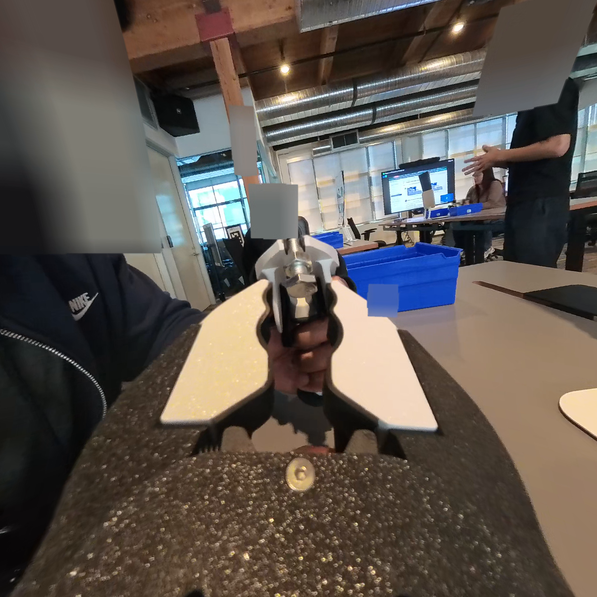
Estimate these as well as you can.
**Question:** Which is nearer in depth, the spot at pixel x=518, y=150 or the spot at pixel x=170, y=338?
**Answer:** spot at pixel x=170, y=338

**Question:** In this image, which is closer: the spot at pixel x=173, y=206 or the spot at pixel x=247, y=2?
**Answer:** spot at pixel x=247, y=2

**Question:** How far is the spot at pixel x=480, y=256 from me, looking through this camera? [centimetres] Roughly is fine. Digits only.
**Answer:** 287

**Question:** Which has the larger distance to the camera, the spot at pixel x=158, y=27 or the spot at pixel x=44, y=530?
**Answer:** spot at pixel x=158, y=27

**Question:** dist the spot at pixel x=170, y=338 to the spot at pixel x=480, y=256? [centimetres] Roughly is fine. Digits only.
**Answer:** 343

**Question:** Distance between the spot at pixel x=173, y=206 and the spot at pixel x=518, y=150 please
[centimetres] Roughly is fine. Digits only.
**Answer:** 386

